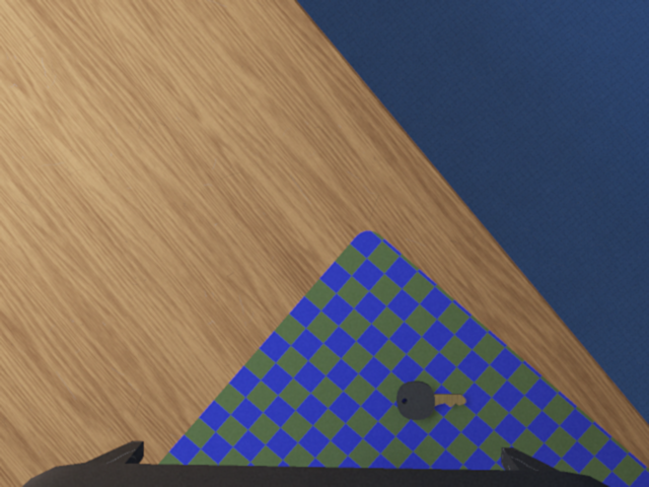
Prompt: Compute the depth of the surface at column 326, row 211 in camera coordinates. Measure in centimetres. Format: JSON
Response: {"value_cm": 36.5}

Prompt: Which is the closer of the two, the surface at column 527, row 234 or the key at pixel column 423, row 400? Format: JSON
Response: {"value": "key at pixel column 423, row 400"}

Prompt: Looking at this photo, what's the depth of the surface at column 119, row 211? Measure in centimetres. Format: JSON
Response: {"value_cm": 36.7}

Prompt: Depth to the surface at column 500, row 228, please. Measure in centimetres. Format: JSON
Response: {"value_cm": 127.3}

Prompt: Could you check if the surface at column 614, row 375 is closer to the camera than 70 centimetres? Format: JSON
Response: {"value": false}

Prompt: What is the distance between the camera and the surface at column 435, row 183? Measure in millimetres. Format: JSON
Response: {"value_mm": 364}

